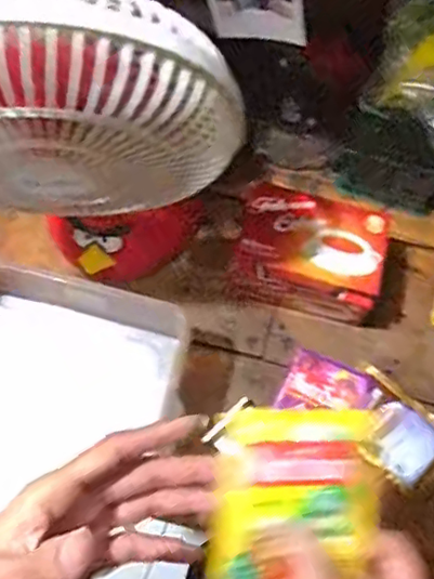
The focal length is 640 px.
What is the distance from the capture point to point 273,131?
60.8cm

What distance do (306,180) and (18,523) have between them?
43.2 cm

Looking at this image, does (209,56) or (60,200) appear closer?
(209,56)

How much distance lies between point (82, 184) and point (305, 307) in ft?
0.842

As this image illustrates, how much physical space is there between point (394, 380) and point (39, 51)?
41.4 cm

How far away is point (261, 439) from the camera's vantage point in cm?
29.4

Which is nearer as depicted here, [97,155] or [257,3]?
[97,155]

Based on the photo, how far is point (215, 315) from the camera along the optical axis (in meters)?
0.575

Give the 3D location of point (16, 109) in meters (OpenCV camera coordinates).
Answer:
(-0.094, -0.084, 0.306)

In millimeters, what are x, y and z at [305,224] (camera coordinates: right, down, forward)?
(74, -54, 530)

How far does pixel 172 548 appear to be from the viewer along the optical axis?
36.4cm

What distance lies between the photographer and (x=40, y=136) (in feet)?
1.081

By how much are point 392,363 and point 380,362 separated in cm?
1.1

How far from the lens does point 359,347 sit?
57.9 centimetres

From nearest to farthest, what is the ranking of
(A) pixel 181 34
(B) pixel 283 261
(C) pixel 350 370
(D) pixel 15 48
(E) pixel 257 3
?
(D) pixel 15 48, (A) pixel 181 34, (E) pixel 257 3, (B) pixel 283 261, (C) pixel 350 370

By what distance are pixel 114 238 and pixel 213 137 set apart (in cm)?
22.7

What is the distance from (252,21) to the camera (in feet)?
1.335

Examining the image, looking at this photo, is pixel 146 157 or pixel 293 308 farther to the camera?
pixel 293 308

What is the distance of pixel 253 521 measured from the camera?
29.6 cm

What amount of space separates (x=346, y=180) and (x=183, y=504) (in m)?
0.387

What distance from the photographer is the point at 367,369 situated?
56.4 cm

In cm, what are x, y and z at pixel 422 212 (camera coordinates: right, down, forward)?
(19.9, -7.5, 61.1)

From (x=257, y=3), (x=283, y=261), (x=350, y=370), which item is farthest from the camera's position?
(x=350, y=370)
